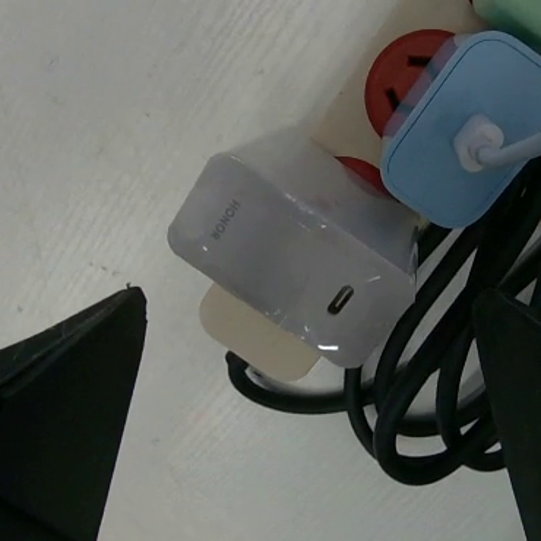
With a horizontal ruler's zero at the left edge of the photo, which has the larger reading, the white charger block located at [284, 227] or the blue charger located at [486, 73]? the blue charger
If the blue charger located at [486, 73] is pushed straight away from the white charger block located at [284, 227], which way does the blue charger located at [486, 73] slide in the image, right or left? right
